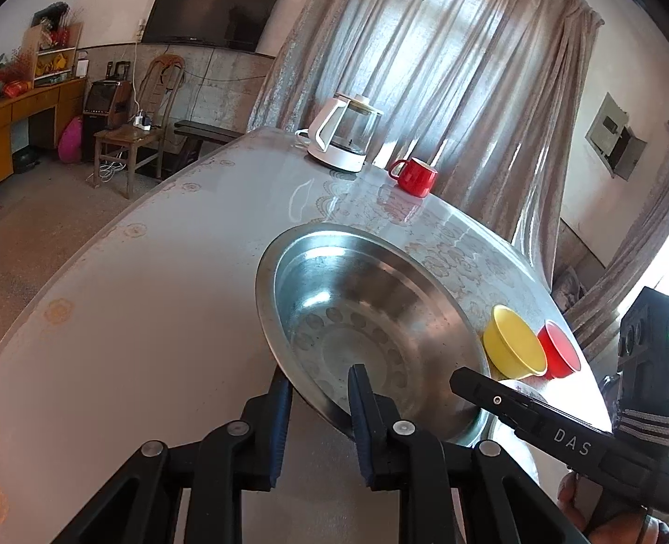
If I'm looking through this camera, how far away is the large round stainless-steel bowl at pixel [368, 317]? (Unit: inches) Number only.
8.5

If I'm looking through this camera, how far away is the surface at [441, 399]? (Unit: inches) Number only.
7.1

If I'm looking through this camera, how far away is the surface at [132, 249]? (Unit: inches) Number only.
8.6

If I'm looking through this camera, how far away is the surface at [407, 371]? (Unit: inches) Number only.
8.0

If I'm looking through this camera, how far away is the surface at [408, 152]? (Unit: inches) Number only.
68.0

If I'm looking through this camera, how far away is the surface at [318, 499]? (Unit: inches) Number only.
5.2

